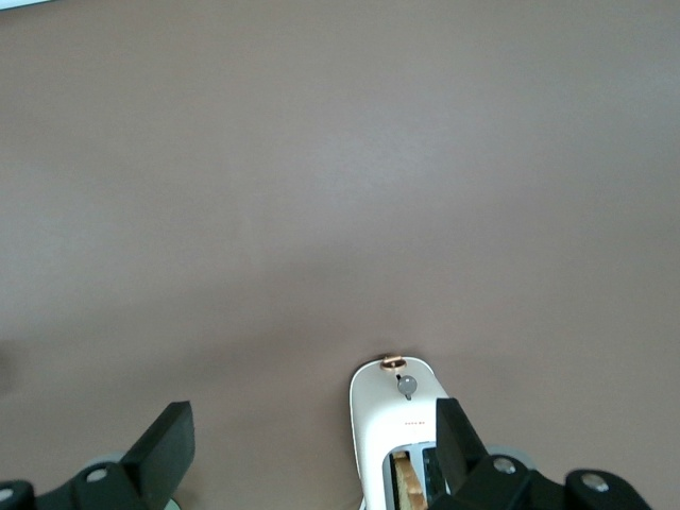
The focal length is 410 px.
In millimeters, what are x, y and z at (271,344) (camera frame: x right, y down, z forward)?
(-111, 138, 642)

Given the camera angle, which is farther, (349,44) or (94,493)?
(349,44)

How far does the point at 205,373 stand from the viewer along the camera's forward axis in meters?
0.644

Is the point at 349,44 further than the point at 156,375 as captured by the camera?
No

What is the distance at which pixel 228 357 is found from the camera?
25.27 inches

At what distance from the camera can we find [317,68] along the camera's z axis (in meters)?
0.592

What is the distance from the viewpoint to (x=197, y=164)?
1.976 feet

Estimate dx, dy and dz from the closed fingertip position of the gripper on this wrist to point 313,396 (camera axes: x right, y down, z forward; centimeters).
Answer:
(-3.5, 16.5, 49.3)

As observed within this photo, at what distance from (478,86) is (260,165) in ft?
1.124

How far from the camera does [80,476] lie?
10.1 centimetres

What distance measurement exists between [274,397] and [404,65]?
545mm

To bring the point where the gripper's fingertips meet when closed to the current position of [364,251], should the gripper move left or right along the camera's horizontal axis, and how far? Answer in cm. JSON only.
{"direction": "right", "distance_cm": 4.5}

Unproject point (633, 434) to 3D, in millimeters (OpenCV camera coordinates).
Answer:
(492, 300, 689)

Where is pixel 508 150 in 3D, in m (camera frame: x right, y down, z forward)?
(0.250, -0.161, 0.619)

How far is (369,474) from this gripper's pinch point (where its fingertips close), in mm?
419

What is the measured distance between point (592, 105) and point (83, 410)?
3.009 ft

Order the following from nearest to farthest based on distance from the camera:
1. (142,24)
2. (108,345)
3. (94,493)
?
(94,493)
(142,24)
(108,345)

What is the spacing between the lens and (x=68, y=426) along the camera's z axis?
0.646m

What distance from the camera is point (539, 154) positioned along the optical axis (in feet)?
2.036

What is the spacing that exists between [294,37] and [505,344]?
1.860 ft

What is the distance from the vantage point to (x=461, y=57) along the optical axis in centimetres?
59.9

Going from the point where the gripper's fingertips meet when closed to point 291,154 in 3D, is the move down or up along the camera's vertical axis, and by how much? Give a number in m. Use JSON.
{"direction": "up", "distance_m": 0.211}

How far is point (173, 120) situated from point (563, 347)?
0.700 m

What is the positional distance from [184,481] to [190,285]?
0.329 metres

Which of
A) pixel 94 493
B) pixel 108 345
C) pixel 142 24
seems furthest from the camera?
pixel 108 345

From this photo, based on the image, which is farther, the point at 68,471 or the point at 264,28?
the point at 68,471

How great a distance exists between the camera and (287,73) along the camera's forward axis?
1.941 ft
